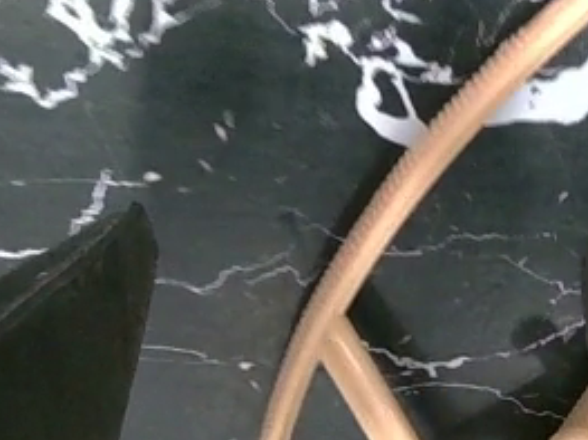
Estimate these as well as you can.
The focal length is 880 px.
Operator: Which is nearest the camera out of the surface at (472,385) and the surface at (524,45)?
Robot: The surface at (524,45)
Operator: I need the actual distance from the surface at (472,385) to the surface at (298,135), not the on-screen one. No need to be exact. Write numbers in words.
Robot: Three inches
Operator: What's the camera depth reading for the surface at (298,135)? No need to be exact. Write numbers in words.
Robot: Seven inches
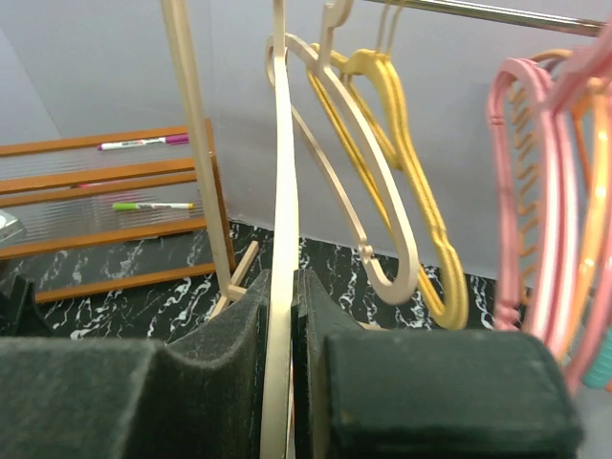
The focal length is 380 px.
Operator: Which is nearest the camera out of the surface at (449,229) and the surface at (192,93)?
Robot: The surface at (192,93)
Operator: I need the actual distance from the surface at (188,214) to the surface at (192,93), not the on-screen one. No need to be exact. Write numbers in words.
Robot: Twelve inches
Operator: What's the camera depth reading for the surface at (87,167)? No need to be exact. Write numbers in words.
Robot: Twenty-two inches
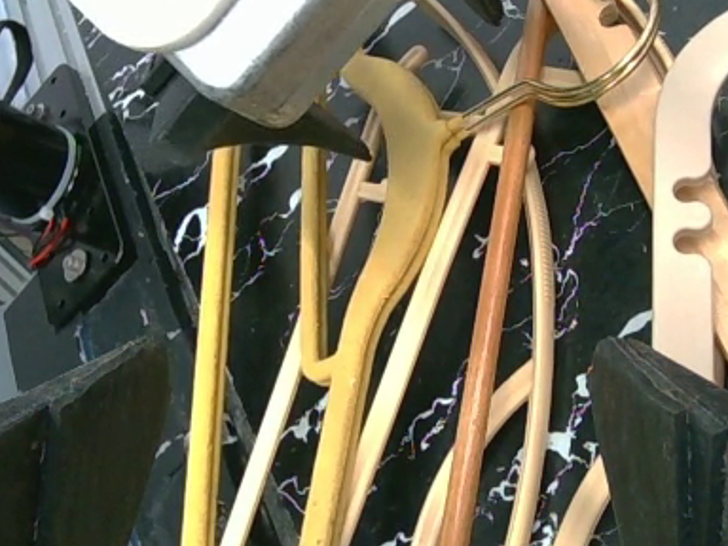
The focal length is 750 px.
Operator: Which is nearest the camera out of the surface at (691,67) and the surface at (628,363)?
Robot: The surface at (628,363)
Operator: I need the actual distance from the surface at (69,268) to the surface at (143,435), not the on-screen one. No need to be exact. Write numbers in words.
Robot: Thirteen inches
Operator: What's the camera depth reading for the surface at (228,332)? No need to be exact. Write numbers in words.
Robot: Fourteen inches
